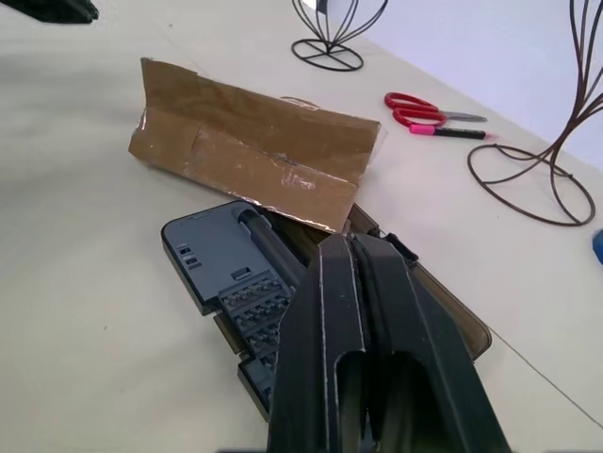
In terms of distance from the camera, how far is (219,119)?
33.0 cm

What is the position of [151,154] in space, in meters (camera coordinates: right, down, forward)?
(-0.137, -0.067, 0.345)

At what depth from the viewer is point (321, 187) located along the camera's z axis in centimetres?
33.1

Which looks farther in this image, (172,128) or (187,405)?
(172,128)

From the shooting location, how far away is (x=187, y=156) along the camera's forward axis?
0.340m

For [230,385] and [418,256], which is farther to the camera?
[418,256]

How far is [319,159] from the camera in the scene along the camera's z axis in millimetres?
327

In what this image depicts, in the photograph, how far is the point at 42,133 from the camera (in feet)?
1.177

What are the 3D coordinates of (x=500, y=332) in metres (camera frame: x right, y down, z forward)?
(0.163, 0.085, 0.294)

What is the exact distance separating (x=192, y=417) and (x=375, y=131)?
0.241 metres

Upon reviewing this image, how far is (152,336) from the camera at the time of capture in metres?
0.236

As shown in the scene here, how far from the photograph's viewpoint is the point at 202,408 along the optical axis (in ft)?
0.693

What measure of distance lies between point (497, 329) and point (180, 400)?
24.4 cm

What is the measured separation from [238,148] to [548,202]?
1.273ft

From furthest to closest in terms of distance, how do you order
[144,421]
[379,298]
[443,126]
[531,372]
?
[443,126]
[531,372]
[144,421]
[379,298]

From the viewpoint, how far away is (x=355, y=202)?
38.2cm

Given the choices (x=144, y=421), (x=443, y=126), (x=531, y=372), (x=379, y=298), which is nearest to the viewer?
(x=379, y=298)

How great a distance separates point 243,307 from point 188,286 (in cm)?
4.2

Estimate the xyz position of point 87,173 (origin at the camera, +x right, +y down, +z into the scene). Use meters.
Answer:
(-0.190, -0.048, 0.331)

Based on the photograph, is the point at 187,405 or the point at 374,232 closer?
the point at 187,405

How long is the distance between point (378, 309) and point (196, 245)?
0.768 ft

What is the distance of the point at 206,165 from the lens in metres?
0.338

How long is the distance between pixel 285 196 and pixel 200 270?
0.336ft
